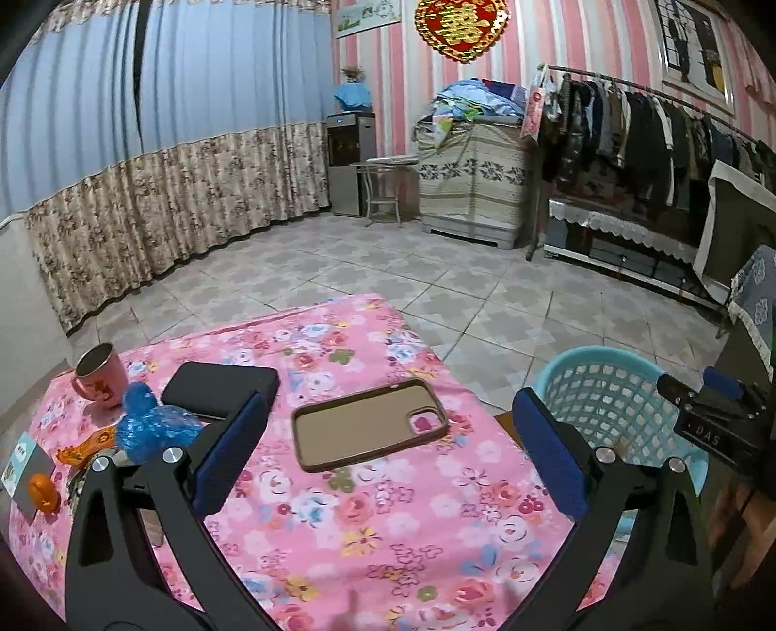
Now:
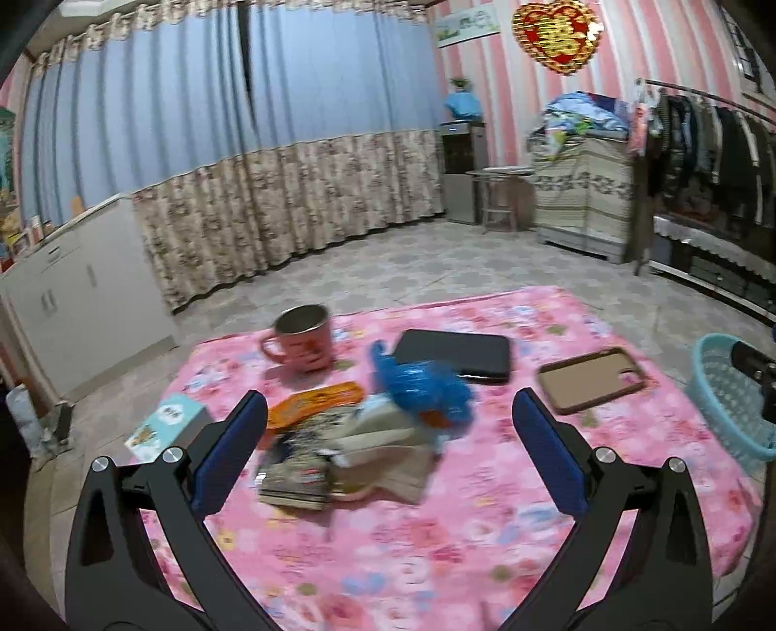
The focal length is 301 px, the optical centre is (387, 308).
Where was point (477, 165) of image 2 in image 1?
[363, 156]
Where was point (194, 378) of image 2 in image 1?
[45, 415]
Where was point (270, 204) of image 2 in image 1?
[152, 211]
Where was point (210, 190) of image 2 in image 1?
[96, 201]
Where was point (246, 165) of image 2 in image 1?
[128, 172]
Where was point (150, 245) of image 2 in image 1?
[42, 264]
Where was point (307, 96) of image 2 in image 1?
[194, 95]
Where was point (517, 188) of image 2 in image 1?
[405, 178]
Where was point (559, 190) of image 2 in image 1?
[444, 178]
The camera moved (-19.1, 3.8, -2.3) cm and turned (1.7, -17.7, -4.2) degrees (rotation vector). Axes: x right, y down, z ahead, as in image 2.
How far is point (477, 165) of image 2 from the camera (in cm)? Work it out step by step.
Match in image 1: (363, 156)
Lens distortion: too large to triangulate
Depth by eye ≈ 249.1 cm
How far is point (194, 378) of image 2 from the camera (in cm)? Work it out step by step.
Match in image 1: (45, 415)
Lens distortion: too large to triangulate
Depth by eye ≈ 39.4 cm
